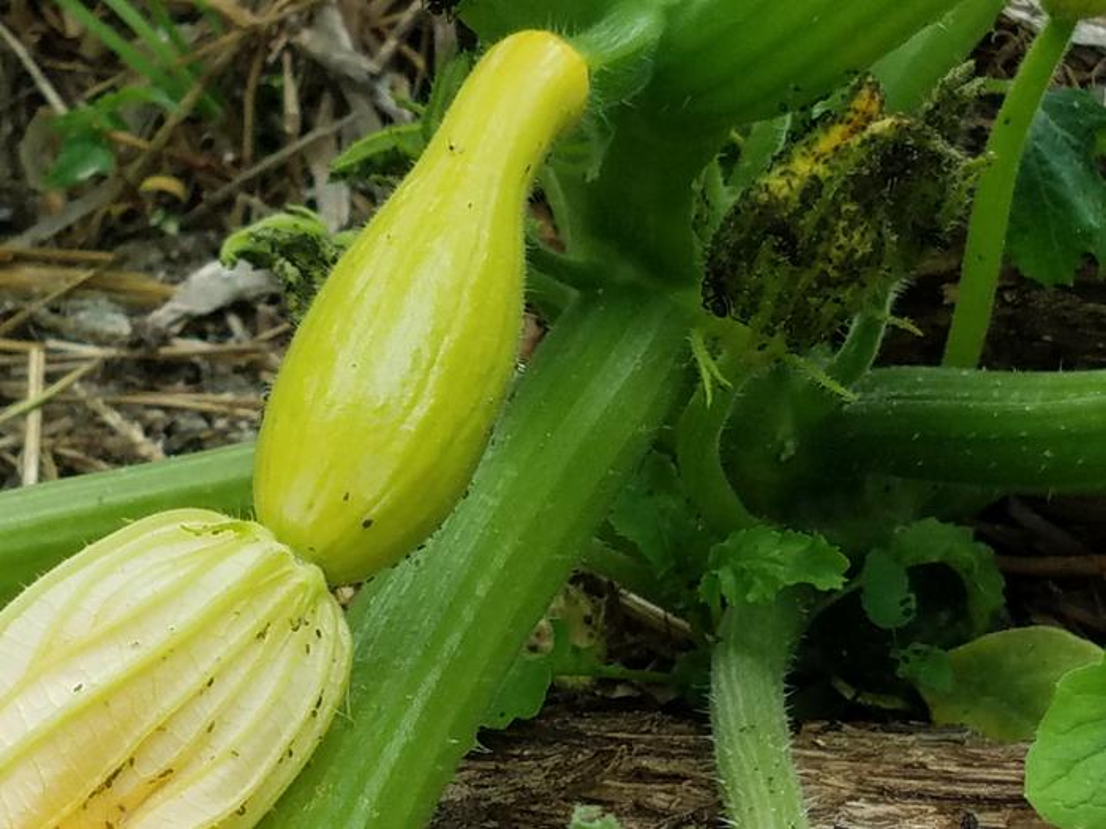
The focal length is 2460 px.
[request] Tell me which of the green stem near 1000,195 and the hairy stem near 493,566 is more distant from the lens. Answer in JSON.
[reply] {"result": "green stem"}
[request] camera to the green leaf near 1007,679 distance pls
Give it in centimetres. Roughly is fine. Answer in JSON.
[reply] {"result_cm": 60}
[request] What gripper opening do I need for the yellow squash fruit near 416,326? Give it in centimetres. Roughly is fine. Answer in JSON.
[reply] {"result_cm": 4}
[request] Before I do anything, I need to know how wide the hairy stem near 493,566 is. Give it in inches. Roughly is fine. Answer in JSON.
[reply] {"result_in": 1}
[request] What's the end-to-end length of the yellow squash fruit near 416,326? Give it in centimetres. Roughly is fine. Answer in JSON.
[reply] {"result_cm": 11}
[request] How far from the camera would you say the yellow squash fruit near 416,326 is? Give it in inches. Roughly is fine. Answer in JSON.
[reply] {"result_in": 18}
